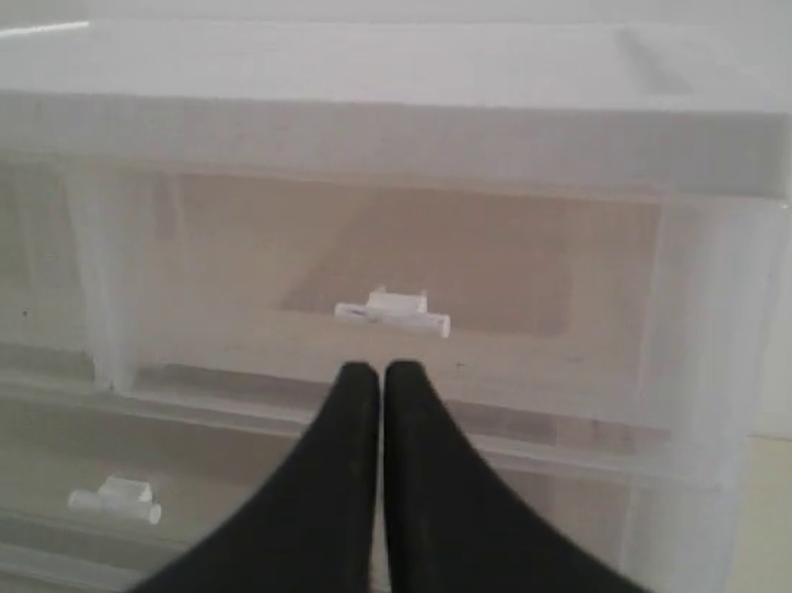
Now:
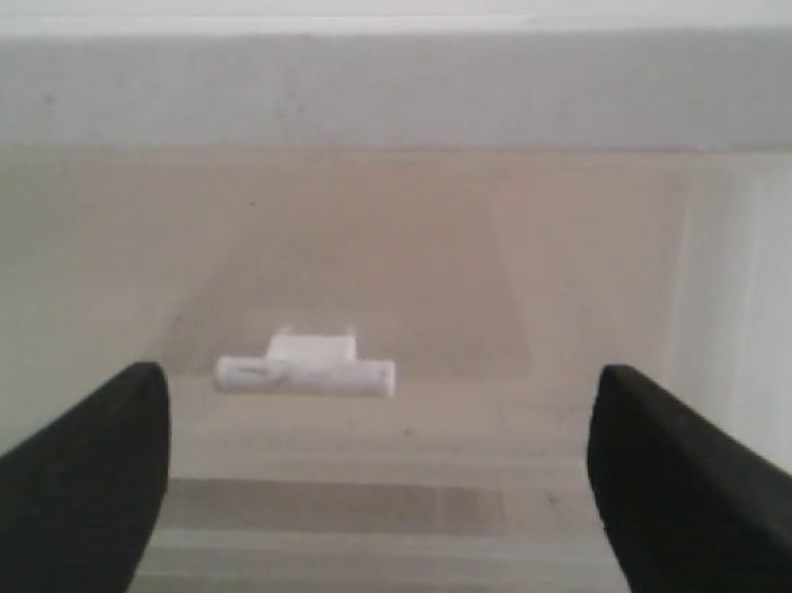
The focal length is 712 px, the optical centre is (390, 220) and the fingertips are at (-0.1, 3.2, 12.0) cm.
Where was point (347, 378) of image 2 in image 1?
[417, 323]
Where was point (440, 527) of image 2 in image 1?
[503, 433]
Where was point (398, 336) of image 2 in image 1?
[458, 299]
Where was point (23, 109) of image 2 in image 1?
[226, 142]
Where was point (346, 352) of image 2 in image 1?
[418, 306]
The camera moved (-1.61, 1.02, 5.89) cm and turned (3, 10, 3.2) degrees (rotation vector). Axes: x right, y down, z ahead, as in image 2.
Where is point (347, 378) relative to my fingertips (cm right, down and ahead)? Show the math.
Same point in image 1: (417, 323)
Lens distortion: small
Without the rotation = (417, 323) rotated by (-3, -10, -3.2) degrees = (299, 364)
Disparity in x = 299 - 347 = -48 px
Pixels from centre = 299 - 390 = -91 px
Depth = (focal length * move right - pixels from centre * move ahead) / disparity = (712 * (-1.61) - (-91) * 5.89) / (-48) = (-1146.32 - (-535.99)) / (-48) = -610.33 / (-48) = 12.7 cm
Right of the camera = (x - centre x) * depth / focal length = (347 - 390) * 12.7 / 712 = -0.8 cm
Down from the camera = (y - centre y) * depth / focal length = (378 - 220) * 12.7 / 712 = 2.8 cm
Offset = (right, down, depth) - fingertips = (-0.8, 2.8, 12.7) - (-0.1, 3.2, 12.0) = (-0.7, -0.4, 0.7) cm
Between the fingers? maybe
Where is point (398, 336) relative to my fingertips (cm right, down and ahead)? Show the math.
Same point in image 1: (458, 299)
Lens distortion: small
Without the rotation = (458, 299) rotated by (-3, -10, -3.2) degrees = (339, 336)
Disparity in x = 339 - 398 = -59 px
Pixels from centre = 339 - 390 = -51 px
Depth = (focal length * move right - pixels from centre * move ahead) / disparity = (712 * (-1.61) - (-51) * 5.89) / (-59) = (-1146.32 - (-300.39)) / (-59) = -845.93 / (-59) = 14.3 cm
Right of the camera = (x - centre x) * depth / focal length = (398 - 390) * 14.3 / 712 = 0.2 cm
Down from the camera = (y - centre y) * depth / focal length = (336 - 220) * 14.3 / 712 = 2.3 cm
Offset = (right, down, depth) - fingertips = (0.2, 2.3, 14.3) - (-0.1, 3.2, 12.0) = (0.3, -0.9, 2.3) cm
Between the fingers? no
